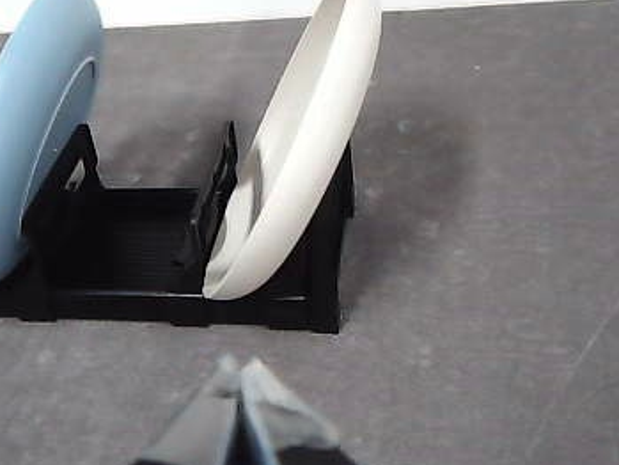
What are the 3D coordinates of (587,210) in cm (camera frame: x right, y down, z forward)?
(17.5, -1.4, 52.4)

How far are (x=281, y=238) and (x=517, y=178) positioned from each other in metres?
0.24

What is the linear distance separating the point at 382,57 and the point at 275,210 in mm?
376

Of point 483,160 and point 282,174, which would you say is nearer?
point 282,174

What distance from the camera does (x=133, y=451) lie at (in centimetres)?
41.1

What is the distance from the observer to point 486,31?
72.1cm

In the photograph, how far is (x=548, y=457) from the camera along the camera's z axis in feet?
1.28

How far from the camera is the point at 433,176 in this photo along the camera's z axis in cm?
56.7

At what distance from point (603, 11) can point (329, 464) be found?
715 mm

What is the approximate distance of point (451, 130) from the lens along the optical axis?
61.0cm

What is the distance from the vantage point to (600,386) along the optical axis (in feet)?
1.38

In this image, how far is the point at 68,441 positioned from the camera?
0.42m

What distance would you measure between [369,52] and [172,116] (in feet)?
1.06

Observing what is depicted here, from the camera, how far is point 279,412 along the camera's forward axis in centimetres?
11.2

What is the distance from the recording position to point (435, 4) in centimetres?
77.6

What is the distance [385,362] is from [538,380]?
0.256 feet

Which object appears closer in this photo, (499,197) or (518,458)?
(518,458)

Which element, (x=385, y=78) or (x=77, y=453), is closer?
(x=77, y=453)

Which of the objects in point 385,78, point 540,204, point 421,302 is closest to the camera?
point 421,302

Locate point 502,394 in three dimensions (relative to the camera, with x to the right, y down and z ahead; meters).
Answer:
(0.098, 0.083, 0.420)

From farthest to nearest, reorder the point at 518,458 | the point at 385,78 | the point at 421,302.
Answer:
the point at 385,78 → the point at 421,302 → the point at 518,458

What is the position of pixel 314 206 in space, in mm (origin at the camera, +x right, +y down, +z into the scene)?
(2, -12, 377)

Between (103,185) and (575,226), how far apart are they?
33.4 cm
